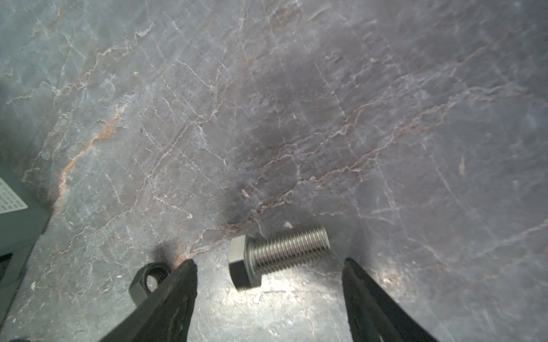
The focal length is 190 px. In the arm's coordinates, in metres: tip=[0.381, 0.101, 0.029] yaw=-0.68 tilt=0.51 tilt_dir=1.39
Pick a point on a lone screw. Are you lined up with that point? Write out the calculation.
Lone screw: at (284, 248)
Where the gripper would land: (269, 266)
Gap right in the image ≈ 0.007 m
Gap up in the image ≈ 0.008 m
Image right, in the arm's axes = (cos(yaw), sin(yaw)) = (cos(-0.68), sin(-0.68)) = (0.778, -0.629)
Image up, in the arm's axes = (-sin(yaw), cos(yaw)) = (0.629, 0.778)
Move = gap right * image right + gap up * image up = 0.007 * (0.778, -0.629) + 0.008 * (0.629, 0.778) = (0.010, 0.002) m
Goal = tip + move = (0.381, 0.101) + (0.010, 0.002) = (0.391, 0.103) m
Distance to move = sqrt(0.010^2 + 0.002^2) = 0.010 m
Lined up (within 0.02 m)? 0.010 < 0.02, so yes
